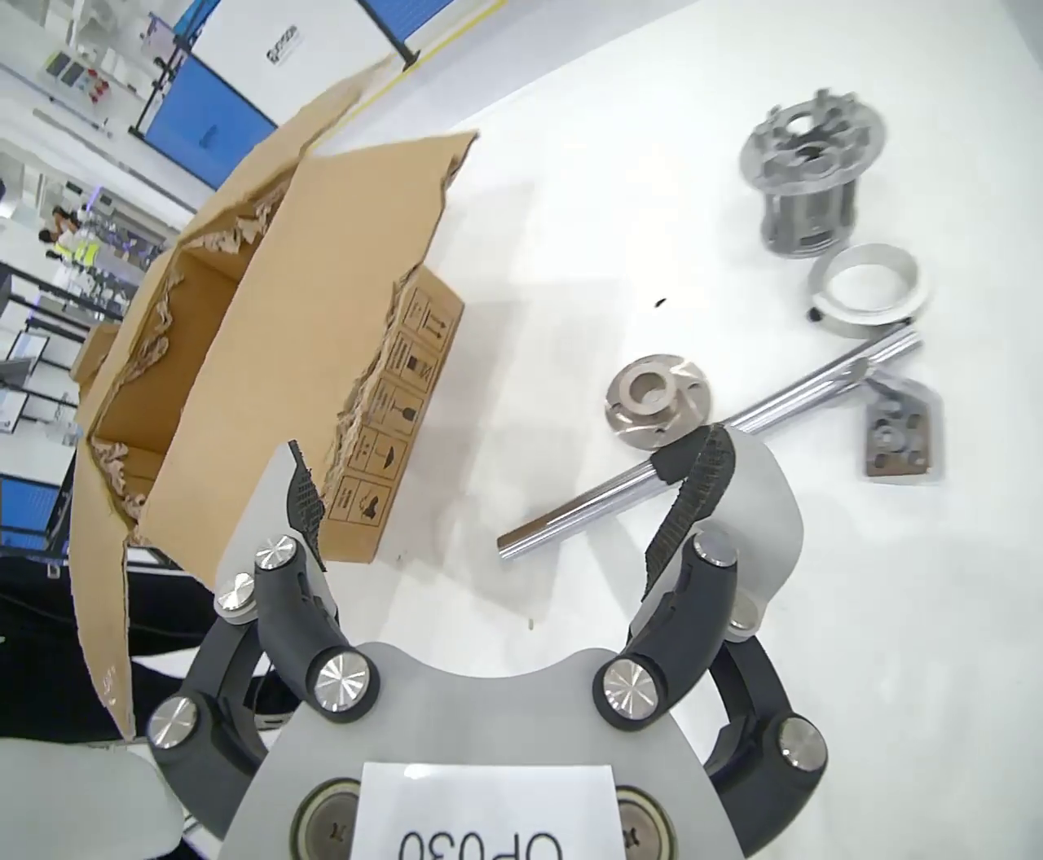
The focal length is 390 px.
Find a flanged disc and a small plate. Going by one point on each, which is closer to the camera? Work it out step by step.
Flanged disc: pixel (656, 395), depth ≈ 21.3 cm
Small plate: pixel (899, 434), depth ≈ 15.2 cm
Depths: 15.2 < 21.3
Answer: small plate
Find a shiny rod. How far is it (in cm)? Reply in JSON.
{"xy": [769, 409], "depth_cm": 18.2}
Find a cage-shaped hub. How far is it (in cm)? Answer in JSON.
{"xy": [811, 174], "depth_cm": 15.8}
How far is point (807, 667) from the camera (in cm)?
14.9
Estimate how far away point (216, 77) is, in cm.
277.7
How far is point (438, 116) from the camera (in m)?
2.00
